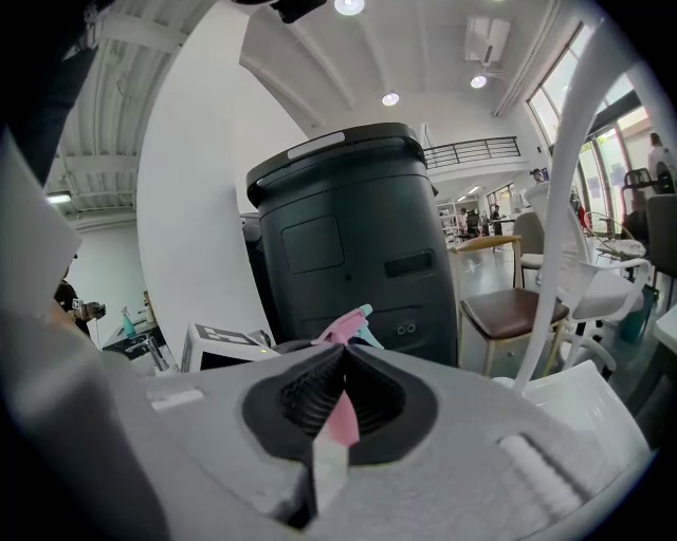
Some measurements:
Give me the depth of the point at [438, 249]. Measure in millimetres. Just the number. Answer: 351
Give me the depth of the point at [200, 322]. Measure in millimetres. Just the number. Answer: 255
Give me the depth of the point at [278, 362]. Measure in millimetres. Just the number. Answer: 69
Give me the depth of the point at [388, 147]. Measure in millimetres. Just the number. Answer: 304
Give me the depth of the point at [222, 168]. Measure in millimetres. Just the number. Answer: 323
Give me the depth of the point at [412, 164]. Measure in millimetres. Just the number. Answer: 333
